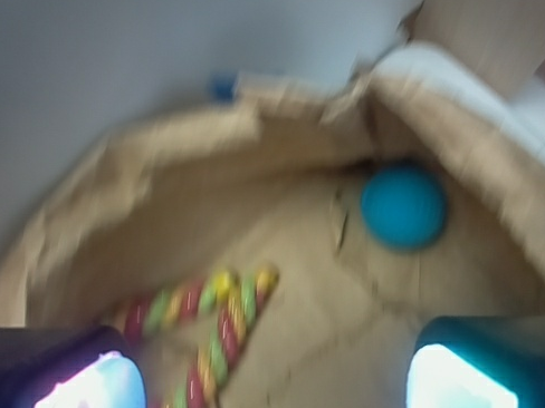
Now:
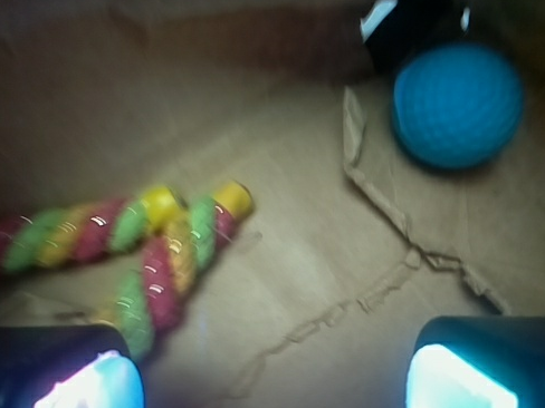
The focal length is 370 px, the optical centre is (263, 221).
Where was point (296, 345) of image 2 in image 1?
[308, 362]
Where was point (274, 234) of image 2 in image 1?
[292, 295]
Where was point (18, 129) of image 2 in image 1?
[141, 252]
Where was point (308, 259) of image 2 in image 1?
[314, 310]
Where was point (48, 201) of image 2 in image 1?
[160, 284]
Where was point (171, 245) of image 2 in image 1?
[232, 308]
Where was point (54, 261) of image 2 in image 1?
[169, 322]
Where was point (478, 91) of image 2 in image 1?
[410, 209]
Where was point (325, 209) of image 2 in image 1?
[324, 276]
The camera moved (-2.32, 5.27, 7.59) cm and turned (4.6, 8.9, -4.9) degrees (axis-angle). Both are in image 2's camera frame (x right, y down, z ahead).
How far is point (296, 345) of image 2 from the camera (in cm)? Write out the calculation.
Match in image 1: (308, 362)
Lens distortion: small
Without the rotation = (308, 362) rotated by (-4.6, -8.9, 4.9) degrees = (237, 397)
Shift in x = 237 - 296 = -59 px
Pixels from centre = 237 - 263 = -26 px
Depth = (focal length * move right - pixels from centre * move ahead) / shift = (370 * (-2.32) - (-26) * 7.59) / (-59) = (-858.4 - (-197.34)) / (-59) = -661.06 / (-59) = 11.2 cm
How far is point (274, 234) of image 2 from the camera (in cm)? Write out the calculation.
Match in image 1: (292, 295)
Lens distortion: small
Without the rotation = (292, 295) rotated by (-4.6, -8.9, 4.9) degrees = (227, 326)
Shift in y = 326 - 234 = 92 px
Pixels from centre = 326 - 221 = 105 px
Depth = (focal length * move down - pixels from centre * move ahead) / shift = (370 * 5.27 - 105 * 7.59) / 92 = (1949.9 - 796.95) / 92 = 1152.95 / 92 = 12.5 cm
